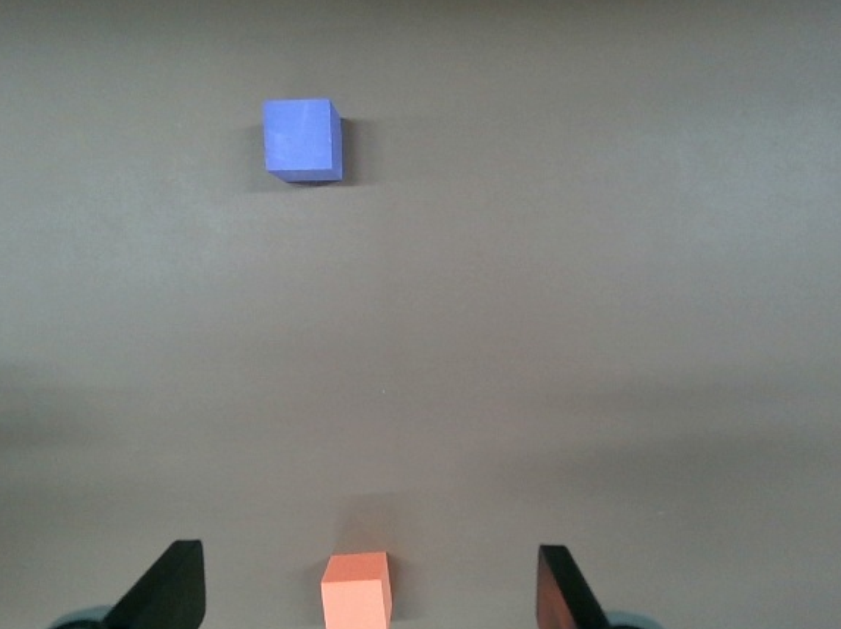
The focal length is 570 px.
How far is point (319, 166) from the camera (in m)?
0.498
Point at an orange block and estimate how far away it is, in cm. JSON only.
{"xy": [355, 596], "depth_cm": 55.0}
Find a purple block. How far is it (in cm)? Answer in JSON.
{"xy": [303, 137], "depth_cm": 49.4}
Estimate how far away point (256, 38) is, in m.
0.542
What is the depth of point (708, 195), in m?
0.550
